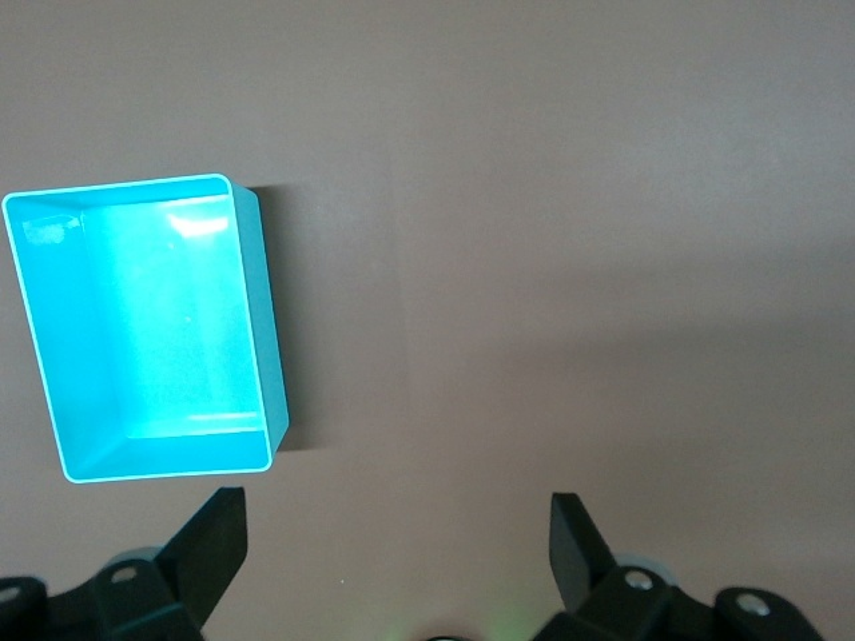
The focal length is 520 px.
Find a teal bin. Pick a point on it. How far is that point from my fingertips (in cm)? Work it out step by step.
Where the fingertips would meet: pixel (399, 521), depth ≈ 16.4 cm
Teal bin: pixel (143, 279), depth ≈ 64.0 cm
Ahead = object depth − fingertip depth = 64.0 − 16.4 = 47.6 cm
Right of the fingertips ≈ -34.8 cm
Down from the fingertips ≈ -12.0 cm
Total distance = √(ahead² + right² + down²) = √(47.6² + (-34.8)² + (-12.0)²) = 60.2 cm
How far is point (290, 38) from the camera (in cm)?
58.5
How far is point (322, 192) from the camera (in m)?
0.616
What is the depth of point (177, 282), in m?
0.640
